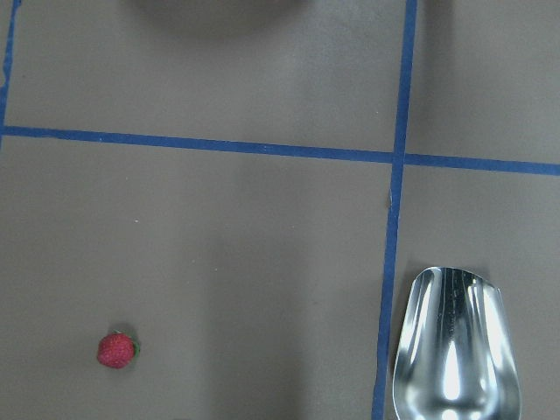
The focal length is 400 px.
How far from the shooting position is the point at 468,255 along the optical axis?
1.174 ft

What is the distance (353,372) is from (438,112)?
0.25 m

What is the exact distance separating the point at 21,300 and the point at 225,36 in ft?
1.08

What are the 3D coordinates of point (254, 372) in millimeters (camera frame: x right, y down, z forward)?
(-25, 150, 370)

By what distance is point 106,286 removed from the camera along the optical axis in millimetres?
390

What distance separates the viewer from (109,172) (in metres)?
0.40

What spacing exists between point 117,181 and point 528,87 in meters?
0.39

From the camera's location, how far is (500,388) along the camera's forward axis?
0.33m

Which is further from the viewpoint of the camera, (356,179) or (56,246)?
(56,246)

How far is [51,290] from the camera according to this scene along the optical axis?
39.5 centimetres

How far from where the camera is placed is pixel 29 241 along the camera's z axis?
1.315 feet

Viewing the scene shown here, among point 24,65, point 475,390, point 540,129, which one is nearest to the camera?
point 475,390

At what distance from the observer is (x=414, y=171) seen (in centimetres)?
36.8

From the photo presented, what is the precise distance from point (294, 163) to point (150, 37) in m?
0.19

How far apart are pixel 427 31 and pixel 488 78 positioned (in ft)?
0.23

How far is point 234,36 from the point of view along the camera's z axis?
394mm

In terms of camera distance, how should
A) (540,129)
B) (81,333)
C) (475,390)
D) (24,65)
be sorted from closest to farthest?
(475,390) → (540,129) → (81,333) → (24,65)

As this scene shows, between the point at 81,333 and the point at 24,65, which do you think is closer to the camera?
the point at 81,333

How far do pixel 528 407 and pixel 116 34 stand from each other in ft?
1.69

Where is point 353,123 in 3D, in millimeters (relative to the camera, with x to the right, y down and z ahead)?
(68, -79, 376)

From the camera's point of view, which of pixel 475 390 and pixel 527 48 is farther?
pixel 527 48

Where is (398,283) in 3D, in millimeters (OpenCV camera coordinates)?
(105, 67, 363)

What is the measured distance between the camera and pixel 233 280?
37.8cm
